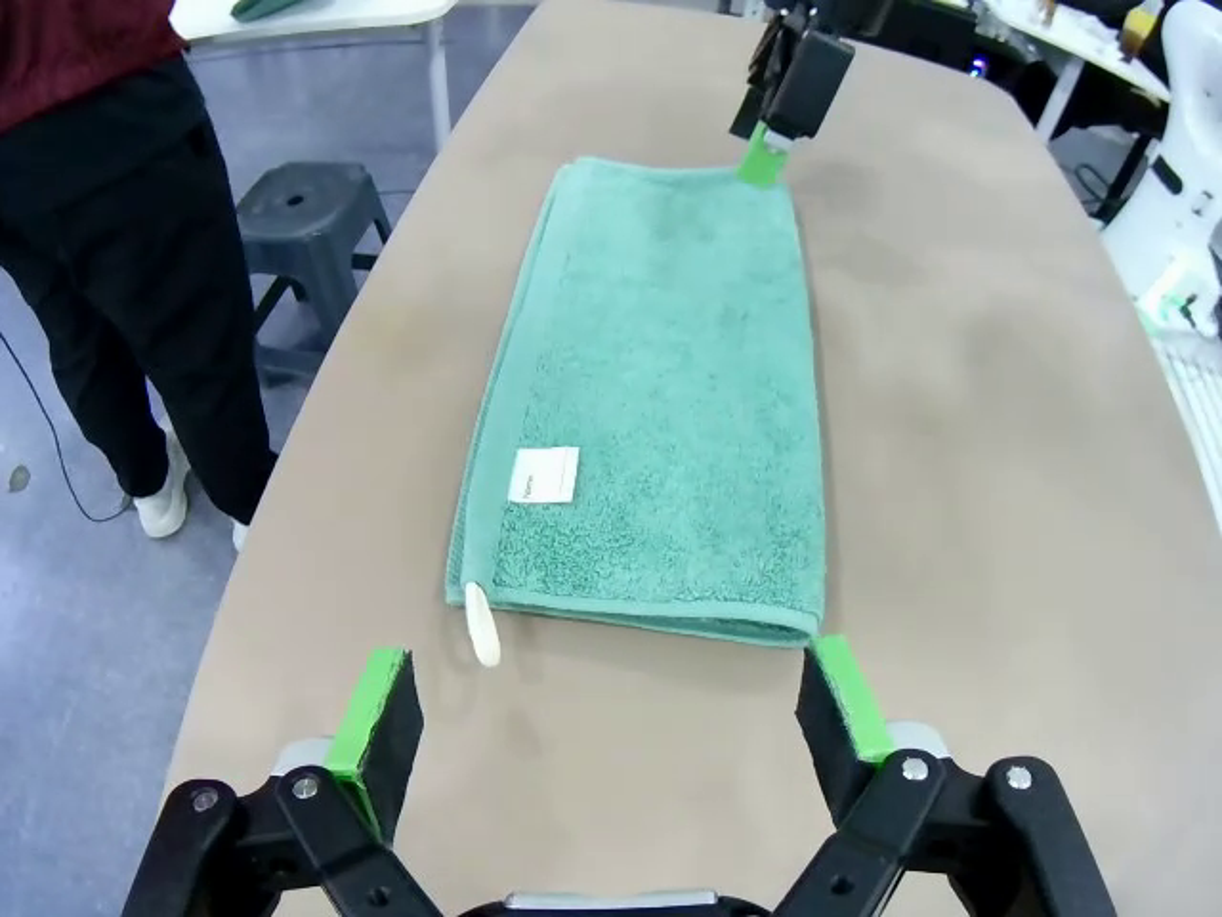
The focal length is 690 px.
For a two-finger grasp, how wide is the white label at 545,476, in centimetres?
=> 3.0cm
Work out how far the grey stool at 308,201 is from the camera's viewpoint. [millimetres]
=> 1184mm
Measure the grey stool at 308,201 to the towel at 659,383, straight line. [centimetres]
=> 112.0cm
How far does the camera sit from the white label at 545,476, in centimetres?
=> 32.9cm
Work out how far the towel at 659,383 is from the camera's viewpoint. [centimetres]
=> 36.7cm
